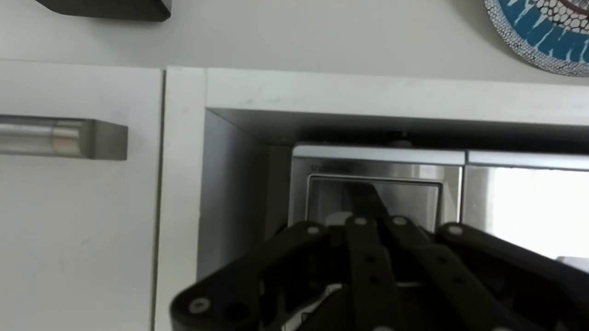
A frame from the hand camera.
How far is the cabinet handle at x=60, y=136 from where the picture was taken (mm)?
127 mm
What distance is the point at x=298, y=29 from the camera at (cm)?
51.5 cm
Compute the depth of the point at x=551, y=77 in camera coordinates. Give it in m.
0.493 m
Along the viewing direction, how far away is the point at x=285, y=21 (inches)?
20.3 in
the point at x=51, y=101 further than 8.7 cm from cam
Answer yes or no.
yes
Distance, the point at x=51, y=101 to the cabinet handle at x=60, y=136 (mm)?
45 mm
